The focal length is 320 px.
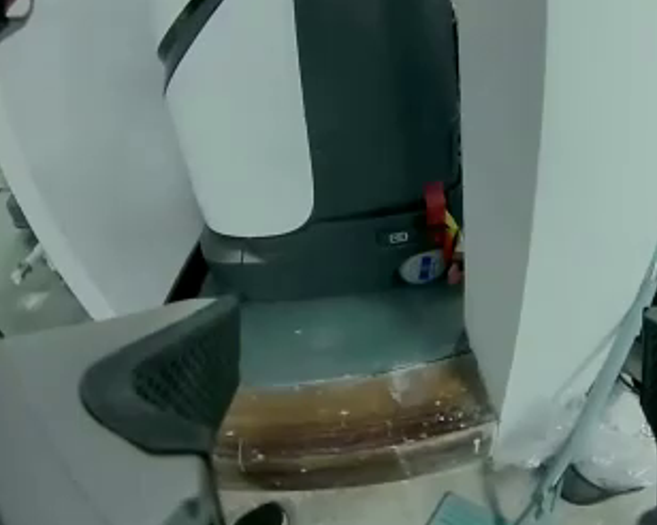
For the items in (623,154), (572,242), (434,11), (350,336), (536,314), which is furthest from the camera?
(350,336)

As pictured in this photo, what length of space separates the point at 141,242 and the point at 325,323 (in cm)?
52.2

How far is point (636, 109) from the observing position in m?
0.17

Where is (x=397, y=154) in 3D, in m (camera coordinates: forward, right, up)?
(0.644, 0.140, 0.223)

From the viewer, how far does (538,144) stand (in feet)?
0.67

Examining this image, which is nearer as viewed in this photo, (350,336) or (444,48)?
(444,48)

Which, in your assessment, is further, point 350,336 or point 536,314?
point 350,336

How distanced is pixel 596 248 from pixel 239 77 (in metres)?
0.66

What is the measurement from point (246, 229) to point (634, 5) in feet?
2.66

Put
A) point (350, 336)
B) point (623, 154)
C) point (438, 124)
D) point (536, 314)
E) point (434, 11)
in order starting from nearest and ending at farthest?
point (623, 154) < point (536, 314) < point (434, 11) < point (438, 124) < point (350, 336)

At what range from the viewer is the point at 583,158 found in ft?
0.68

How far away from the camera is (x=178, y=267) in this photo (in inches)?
40.60

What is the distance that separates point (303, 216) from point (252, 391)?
0.43 metres

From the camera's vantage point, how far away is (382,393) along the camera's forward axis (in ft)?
2.37

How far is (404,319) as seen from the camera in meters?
0.83

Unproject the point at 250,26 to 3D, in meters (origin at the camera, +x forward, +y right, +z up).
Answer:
(0.505, -0.173, 0.410)

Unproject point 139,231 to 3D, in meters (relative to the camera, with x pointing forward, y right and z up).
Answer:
(0.871, -0.502, 0.055)

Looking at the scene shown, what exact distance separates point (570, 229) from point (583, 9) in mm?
210

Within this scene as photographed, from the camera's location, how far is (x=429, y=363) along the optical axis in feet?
2.40

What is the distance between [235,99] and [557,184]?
0.60m

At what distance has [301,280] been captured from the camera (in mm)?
880

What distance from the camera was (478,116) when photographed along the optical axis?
32.4 centimetres

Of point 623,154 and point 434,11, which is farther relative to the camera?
point 434,11
